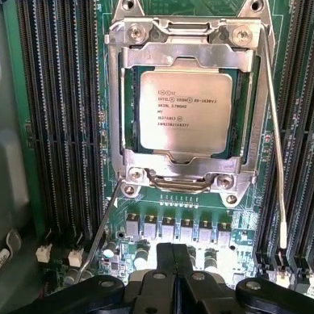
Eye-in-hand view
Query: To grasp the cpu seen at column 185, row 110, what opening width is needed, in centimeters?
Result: 4.3
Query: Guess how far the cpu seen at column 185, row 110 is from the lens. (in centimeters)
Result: 15.2
